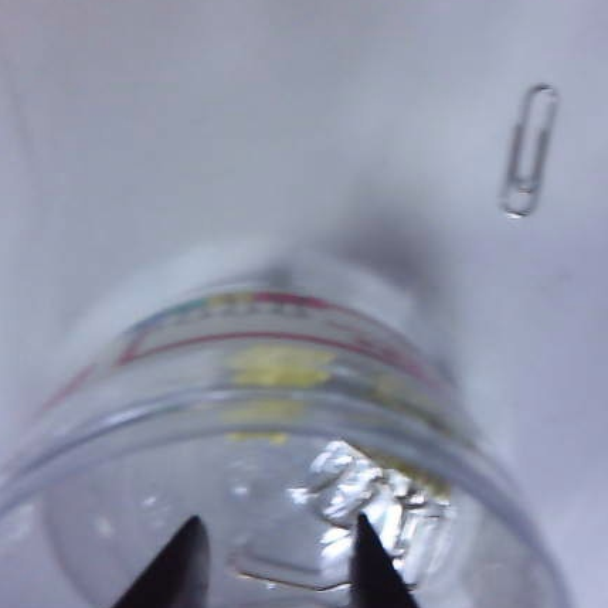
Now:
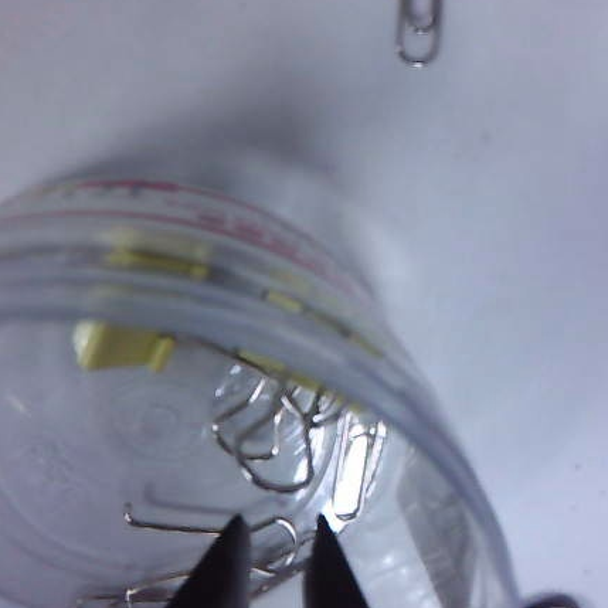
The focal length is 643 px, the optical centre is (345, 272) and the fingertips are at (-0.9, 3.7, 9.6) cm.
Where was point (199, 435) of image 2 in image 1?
[296, 502]
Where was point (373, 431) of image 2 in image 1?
[445, 515]
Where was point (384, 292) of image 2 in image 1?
[470, 401]
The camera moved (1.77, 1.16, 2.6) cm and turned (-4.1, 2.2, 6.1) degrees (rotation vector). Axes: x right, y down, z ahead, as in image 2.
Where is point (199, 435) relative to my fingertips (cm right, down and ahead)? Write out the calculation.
Same point in image 1: (296, 502)
Lens distortion: small
Corrected for the turn = (296, 502) rotated by (4.1, -2.2, -6.1) degrees = (294, 457)
Parallax in x = 294 − 199 = 95 px
Pixels from centre = 294 − 345 = -51 px
Depth = (focal length × move right − pixels from centre × move ahead) / parallax = (643 × 1.77 − (-51) × 2.6) / 95 = (1138.11 − (-132.6)) / 95 = 1270.71 / 95 = 13.4 cm
Right of the camera = (x − centre x) × depth / focal length = (199 − 345) × 13.4 / 643 = -3.0 cm
Down from the camera = (y − centre y) × depth / focal length = (435 − 272) × 13.4 / 643 = 3.4 cm
Offset = (right, down, depth) − fingertips = (-3.0, 3.4, 13.4) − (-0.9, 3.7, 9.6) = (-2.1, -0.3, 3.8) cm
Would the fingertips close on that exact spot? no
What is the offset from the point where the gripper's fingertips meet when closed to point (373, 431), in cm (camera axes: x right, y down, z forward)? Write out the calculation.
Same point in image 1: (445, 515)
Lens distortion: small
Corrected for the turn = (445, 515) rotated by (4.1, -2.2, -6.1) degrees = (440, 452)
Parallax in x = 440 − 373 = 67 px
Pixels from centre = 440 − 345 = 95 px
Depth = (focal length × move right − pixels from centre × move ahead) / parallax = (643 × 1.77 − 95 × 2.6) / 67 = (1138.11 − 247) / 67 = 891.11 / 67 = 13.3 cm
Right of the camera = (x − centre x) × depth / focal length = (373 − 345) × 13.3 / 643 = 0.6 cm
Down from the camera = (y − centre y) × depth / focal length = (431 − 272) × 13.3 / 643 = 3.3 cm
Offset = (right, down, depth) − fingertips = (0.6, 3.3, 13.3) − (-0.9, 3.7, 9.6) = (1.5, -0.4, 3.7) cm
Would the fingertips close on that exact spot? no
